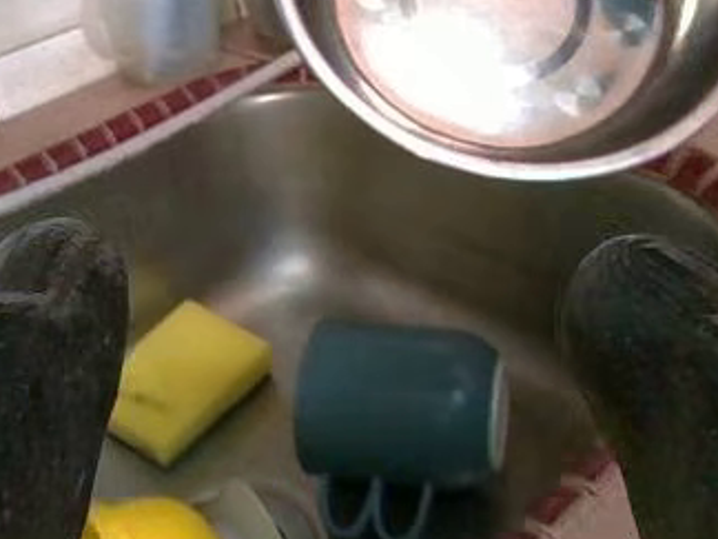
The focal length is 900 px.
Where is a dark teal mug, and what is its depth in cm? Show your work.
Pixel: (399, 402)
Endpoints: (295, 427), (503, 445)
Size in pixels = √((503 - 295)² + (445 - 427)²) = 209 px
Real size ≈ 9.6 cm
Depth = focal length × real size / size in pixels = 900 × 9.6 / 209 = 41.3 cm
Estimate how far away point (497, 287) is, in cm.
49.2
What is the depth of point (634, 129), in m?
0.26
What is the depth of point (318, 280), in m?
0.57
